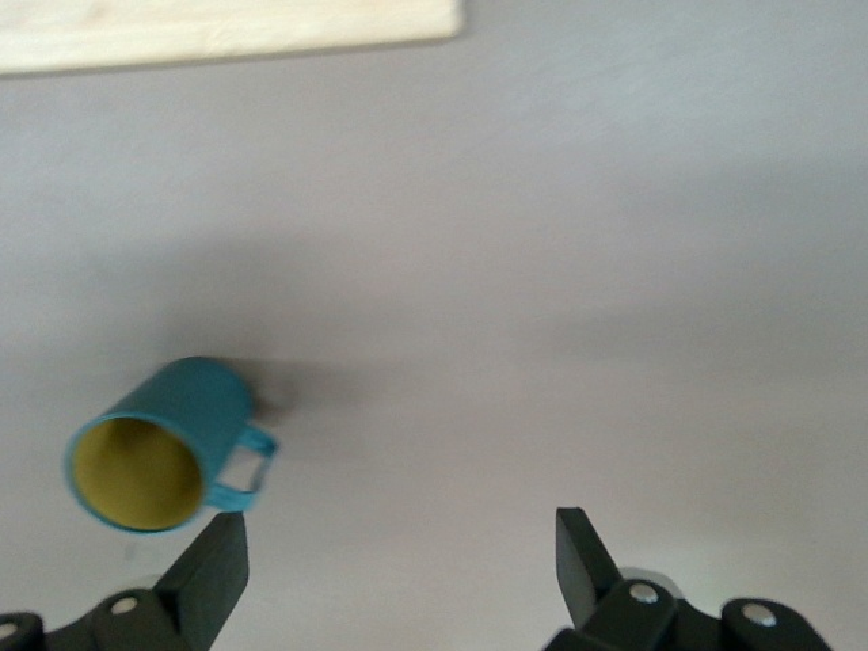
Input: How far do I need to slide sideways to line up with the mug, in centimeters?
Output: 17.9 cm left
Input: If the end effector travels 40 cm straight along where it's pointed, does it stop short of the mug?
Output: no
